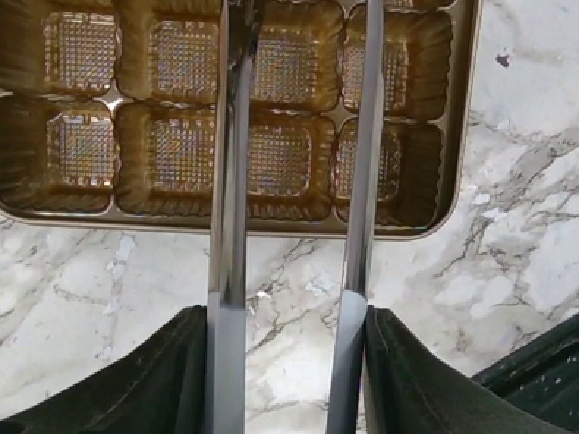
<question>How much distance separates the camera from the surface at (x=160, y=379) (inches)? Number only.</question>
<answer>3.9</answer>
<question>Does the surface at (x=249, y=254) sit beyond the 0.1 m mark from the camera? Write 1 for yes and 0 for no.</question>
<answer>1</answer>
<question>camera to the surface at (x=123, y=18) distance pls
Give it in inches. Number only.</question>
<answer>10.0</answer>
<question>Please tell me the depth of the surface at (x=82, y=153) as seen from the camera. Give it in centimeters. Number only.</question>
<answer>26.6</answer>
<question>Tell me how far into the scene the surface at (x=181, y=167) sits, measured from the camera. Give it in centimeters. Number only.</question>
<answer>26.9</answer>
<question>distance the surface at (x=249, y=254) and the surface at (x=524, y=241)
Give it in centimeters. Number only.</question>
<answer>14.2</answer>
